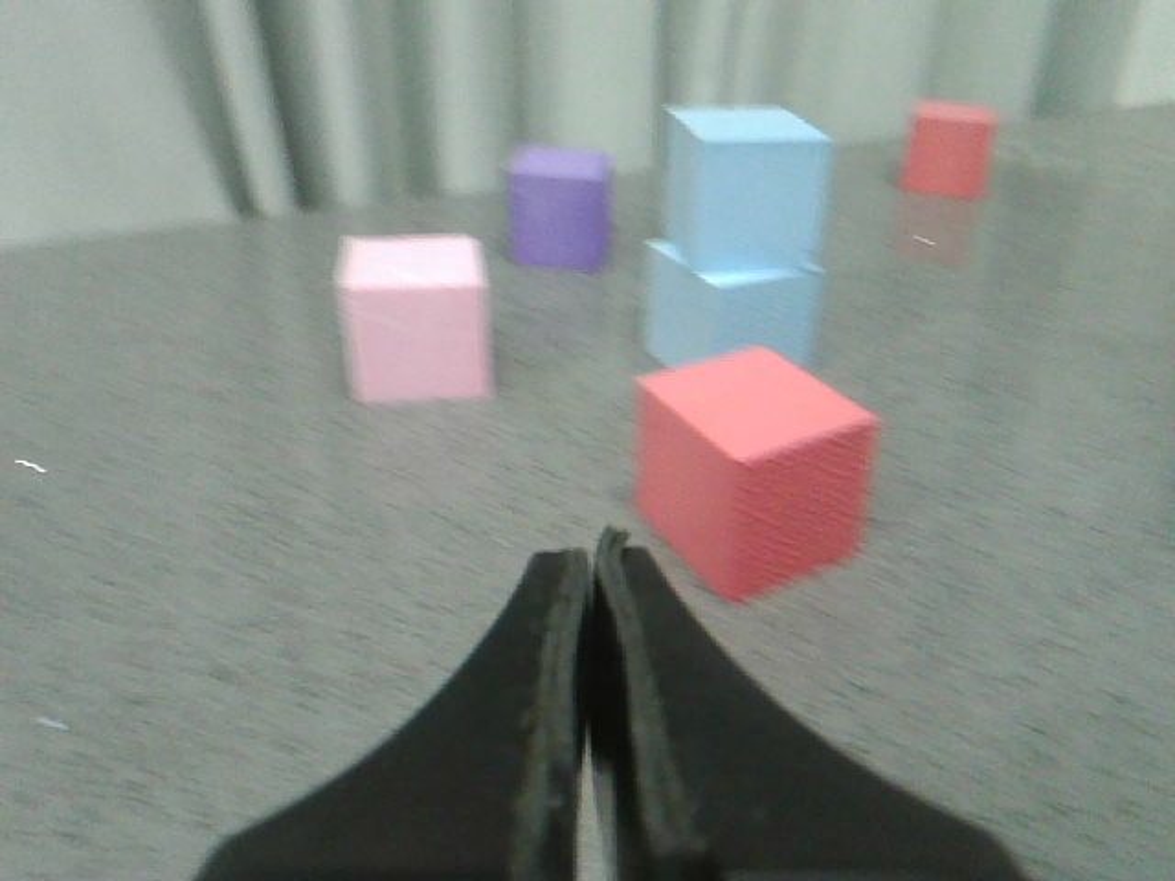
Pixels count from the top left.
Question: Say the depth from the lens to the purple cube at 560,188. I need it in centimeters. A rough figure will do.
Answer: 56 centimeters.

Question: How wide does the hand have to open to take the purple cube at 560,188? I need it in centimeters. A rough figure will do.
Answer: 6 centimeters.

